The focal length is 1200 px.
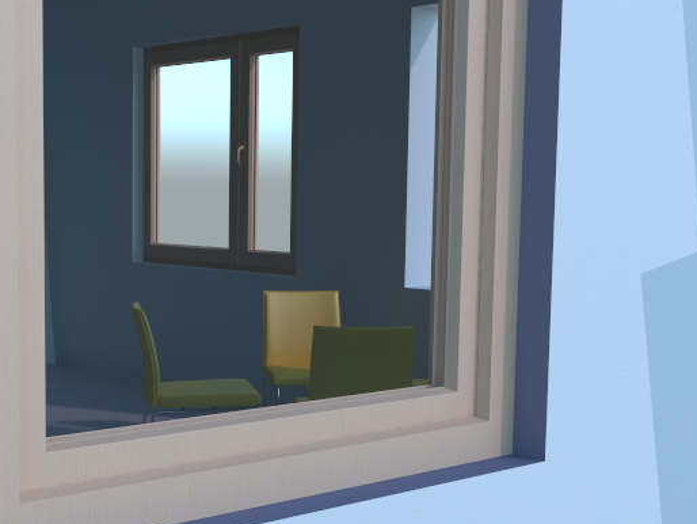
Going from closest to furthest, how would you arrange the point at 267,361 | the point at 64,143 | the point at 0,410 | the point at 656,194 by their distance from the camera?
the point at 0,410 → the point at 656,194 → the point at 267,361 → the point at 64,143

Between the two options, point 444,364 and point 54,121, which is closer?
point 444,364

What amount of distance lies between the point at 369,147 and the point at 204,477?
14.0 ft

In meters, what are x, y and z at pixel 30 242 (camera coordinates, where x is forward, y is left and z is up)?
(1.38, 0.37, 0.02)

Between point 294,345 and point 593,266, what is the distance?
3.47 m

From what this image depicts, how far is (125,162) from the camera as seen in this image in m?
7.19

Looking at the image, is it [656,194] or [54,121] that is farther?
[54,121]

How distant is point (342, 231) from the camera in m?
5.85

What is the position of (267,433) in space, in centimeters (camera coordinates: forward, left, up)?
(165, 11, -24)

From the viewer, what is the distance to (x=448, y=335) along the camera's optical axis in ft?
6.32

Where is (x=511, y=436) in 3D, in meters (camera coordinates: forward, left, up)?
(1.98, -0.27, -0.29)

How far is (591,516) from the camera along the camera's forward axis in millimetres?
2040

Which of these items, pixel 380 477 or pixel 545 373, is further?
pixel 545 373

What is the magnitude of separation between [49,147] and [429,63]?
3.23 meters

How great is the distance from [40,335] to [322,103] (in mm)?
4630

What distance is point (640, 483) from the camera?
2138 millimetres

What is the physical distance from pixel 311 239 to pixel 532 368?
410cm

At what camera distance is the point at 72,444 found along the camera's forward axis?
144 centimetres

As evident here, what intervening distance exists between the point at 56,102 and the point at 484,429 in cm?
632

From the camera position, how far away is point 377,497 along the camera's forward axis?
1.68 m

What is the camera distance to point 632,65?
80.3 inches

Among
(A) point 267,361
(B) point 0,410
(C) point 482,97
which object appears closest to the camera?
(B) point 0,410

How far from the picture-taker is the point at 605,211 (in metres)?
2.01
